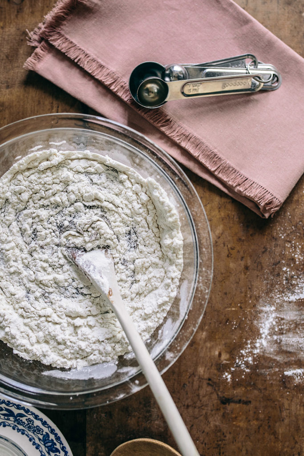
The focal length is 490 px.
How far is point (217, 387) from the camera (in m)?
0.435
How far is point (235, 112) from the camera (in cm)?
43.0
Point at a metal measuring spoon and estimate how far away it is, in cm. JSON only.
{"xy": [200, 79], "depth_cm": 40.8}
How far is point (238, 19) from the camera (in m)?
0.429
